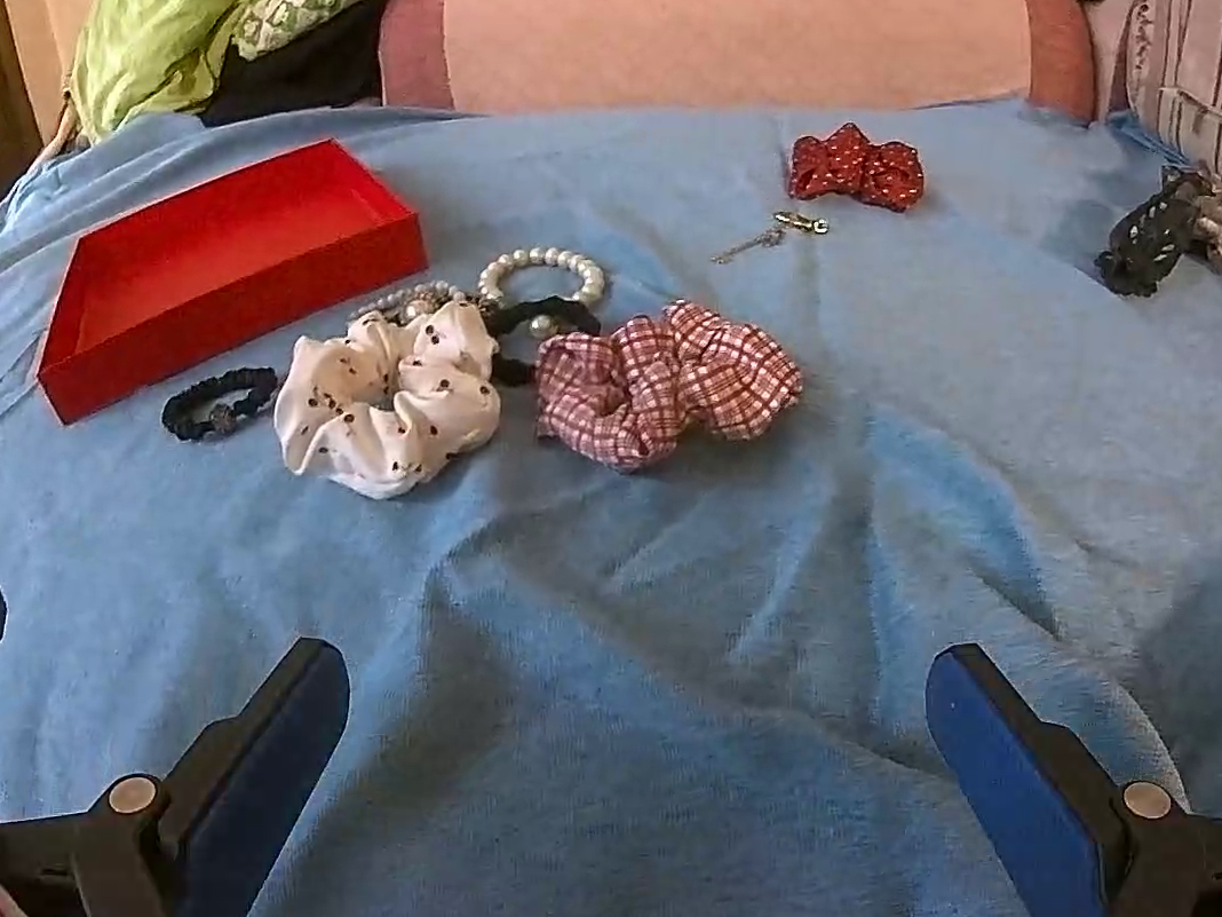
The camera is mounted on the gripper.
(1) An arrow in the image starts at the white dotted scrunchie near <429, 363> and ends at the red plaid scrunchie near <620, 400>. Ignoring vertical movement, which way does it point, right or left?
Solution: right
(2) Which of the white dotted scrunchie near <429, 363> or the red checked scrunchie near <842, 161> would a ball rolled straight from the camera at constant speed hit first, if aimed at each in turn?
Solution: the white dotted scrunchie
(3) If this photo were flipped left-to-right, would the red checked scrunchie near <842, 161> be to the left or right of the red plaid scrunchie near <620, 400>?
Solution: left
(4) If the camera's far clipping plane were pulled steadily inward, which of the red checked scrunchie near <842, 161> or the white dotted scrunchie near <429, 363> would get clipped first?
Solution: the red checked scrunchie
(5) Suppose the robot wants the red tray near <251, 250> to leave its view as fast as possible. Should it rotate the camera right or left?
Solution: right
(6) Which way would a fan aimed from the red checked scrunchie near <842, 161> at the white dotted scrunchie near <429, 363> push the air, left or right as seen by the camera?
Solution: left
